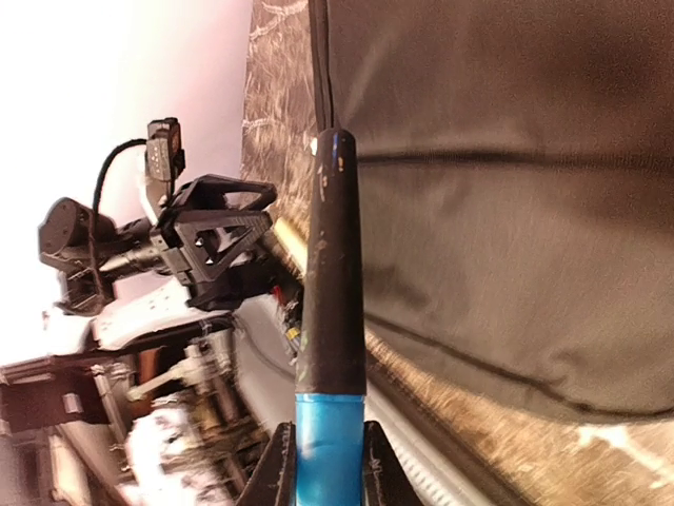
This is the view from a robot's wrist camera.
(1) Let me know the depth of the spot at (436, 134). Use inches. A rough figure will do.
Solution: 7 inches
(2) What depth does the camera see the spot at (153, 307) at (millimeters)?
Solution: 522 millimeters
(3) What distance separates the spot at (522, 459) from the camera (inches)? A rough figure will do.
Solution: 10 inches
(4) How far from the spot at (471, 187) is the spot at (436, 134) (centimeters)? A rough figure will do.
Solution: 3 centimeters
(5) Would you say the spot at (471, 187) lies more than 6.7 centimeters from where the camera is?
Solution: yes
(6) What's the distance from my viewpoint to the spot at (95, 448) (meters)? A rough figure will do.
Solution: 2.79 meters
